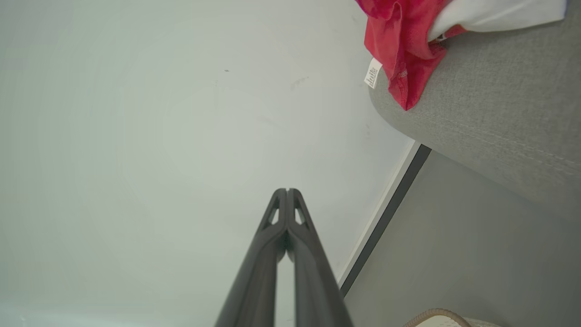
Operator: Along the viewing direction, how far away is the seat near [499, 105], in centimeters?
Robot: 16.5 cm
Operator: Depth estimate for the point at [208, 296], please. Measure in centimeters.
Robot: 83.6 cm
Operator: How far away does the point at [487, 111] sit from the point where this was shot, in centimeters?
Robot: 17.6 cm
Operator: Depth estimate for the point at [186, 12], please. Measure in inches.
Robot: 17.8 in
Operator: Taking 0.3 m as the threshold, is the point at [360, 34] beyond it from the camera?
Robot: yes
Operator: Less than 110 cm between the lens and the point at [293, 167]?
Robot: yes
